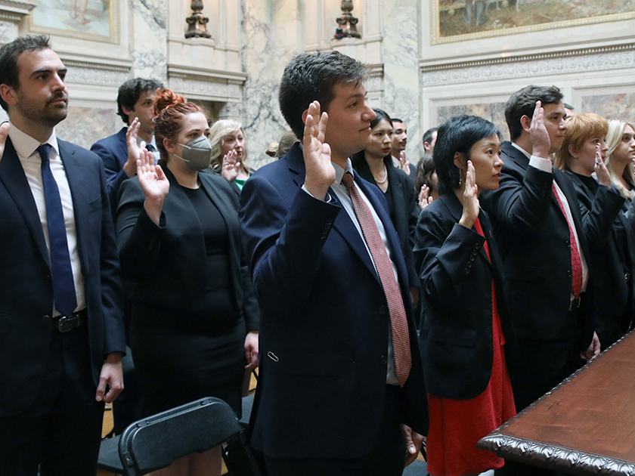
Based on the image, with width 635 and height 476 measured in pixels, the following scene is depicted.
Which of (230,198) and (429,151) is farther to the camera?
(429,151)

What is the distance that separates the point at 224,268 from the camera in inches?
115

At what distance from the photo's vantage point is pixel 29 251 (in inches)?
84.3

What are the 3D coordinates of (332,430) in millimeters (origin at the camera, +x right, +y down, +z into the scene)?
(41, 508, 1805)

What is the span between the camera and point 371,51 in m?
10.5

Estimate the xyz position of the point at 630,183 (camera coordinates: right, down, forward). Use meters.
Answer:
(1.97, -0.34, 4.33)

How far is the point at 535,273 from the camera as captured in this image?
304cm

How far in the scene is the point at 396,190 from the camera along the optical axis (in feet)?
14.3

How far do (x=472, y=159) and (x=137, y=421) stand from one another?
5.28 feet

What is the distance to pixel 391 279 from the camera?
1.97 m

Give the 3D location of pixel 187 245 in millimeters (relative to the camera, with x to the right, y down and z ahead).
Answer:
(-527, 32, 2776)

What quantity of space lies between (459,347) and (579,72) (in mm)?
7712

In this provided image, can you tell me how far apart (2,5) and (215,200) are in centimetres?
585

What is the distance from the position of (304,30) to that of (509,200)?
8702 millimetres

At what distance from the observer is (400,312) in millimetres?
1977

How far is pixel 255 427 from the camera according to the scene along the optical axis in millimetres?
1952

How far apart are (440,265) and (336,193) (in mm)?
693

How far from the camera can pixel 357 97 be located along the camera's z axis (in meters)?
1.88

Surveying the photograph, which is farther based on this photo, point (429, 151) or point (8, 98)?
point (429, 151)

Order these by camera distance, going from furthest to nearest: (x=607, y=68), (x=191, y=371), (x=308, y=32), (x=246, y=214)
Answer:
1. (x=308, y=32)
2. (x=607, y=68)
3. (x=191, y=371)
4. (x=246, y=214)

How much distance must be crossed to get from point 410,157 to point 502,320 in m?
7.82

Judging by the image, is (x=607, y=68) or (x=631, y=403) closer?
(x=631, y=403)

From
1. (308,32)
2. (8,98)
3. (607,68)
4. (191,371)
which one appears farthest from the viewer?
(308,32)
